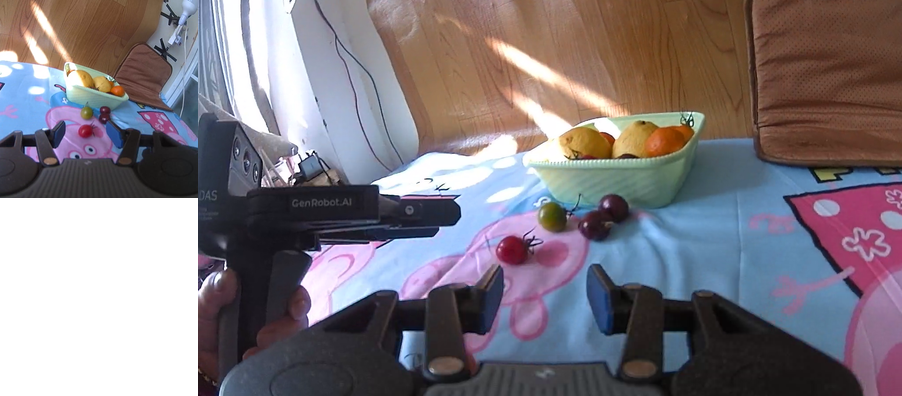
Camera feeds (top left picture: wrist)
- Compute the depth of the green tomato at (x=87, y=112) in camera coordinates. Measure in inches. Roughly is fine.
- It's roughly 10 in from the lens.
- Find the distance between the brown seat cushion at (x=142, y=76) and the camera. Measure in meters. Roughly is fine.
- I'd say 0.59 m.
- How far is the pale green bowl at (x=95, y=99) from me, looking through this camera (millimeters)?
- 296 mm.
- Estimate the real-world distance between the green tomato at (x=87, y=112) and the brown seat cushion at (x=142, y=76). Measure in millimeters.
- About 450 mm, straight-line.
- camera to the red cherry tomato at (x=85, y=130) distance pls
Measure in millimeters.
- The red cherry tomato at (x=85, y=130) sits about 213 mm away.
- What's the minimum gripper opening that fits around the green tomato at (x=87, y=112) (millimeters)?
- About 26 mm, judging by the image.
